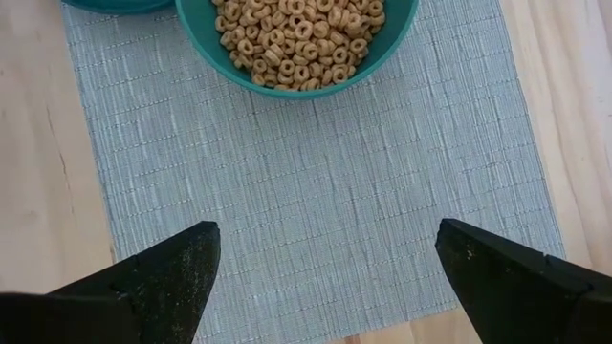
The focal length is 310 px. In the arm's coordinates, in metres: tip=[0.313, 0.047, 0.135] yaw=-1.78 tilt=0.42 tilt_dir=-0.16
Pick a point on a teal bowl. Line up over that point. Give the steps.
Teal bowl: at (394, 32)
Spot straight below the gripper: (319, 208)
Gap right in the image ~ 0.045 m
Gap up in the image ~ 0.115 m
Image right, in the arm's axes = (cos(yaw), sin(yaw)) = (cos(-1.78), sin(-1.78)) = (-0.208, -0.978)
Image up, in the arm's axes = (-sin(yaw), cos(yaw)) = (0.978, -0.208)
Move = gap right * image right + gap up * image up = 0.045 * (-0.208, -0.978) + 0.115 * (0.978, -0.208) = (0.103, -0.068) m
New position = tip + move = (0.313, 0.047) + (0.103, -0.068) = (0.416, -0.021) m
Length of the move = sqrt(0.103**2 + (-0.068)**2) = 0.123 m
Lined up before moving (within 0.02 m)? 0.123 >= 0.02, so no
